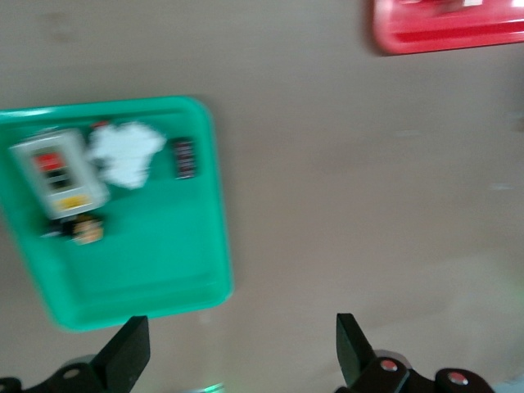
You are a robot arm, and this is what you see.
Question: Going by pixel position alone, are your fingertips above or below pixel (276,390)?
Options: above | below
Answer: above

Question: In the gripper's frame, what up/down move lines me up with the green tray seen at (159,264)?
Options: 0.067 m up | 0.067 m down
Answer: 0.067 m down

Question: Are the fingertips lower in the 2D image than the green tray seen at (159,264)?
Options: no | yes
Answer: yes

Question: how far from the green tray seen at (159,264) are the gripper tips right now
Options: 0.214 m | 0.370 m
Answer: 0.370 m

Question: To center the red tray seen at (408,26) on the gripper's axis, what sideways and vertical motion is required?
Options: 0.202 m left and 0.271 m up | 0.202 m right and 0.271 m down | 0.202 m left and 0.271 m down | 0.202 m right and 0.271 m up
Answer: 0.202 m right and 0.271 m up

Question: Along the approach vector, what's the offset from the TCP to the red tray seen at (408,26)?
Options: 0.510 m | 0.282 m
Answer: 0.282 m

